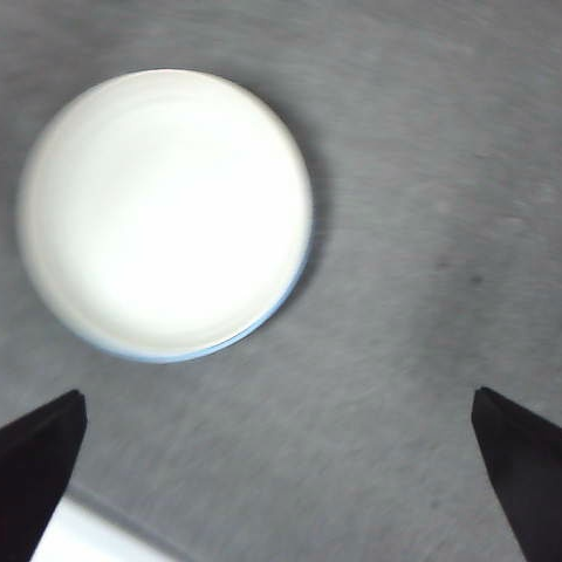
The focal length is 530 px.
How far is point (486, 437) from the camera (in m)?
0.12
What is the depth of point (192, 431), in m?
0.37
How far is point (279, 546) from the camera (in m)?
0.35
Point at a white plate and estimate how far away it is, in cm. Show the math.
Position in the image: (164, 210)
Endpoints: (165, 70), (165, 361)
Size in the image = 361 - 70 = 291 px
Actual size ≈ 20.9 cm
Depth = focal length * actual size / size in the image = 530 * 20.9 / 291 = 38.1 cm
